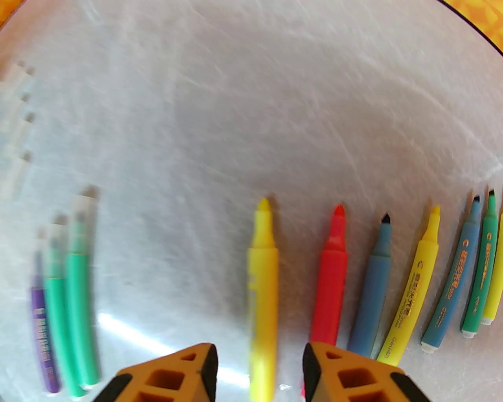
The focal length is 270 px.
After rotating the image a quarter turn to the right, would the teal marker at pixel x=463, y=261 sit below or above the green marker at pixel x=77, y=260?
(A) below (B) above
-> (A)
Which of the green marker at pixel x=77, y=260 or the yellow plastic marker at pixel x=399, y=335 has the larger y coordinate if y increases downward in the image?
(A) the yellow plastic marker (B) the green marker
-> (A)
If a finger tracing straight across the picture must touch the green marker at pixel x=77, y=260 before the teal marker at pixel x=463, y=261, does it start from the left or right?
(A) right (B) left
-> (B)
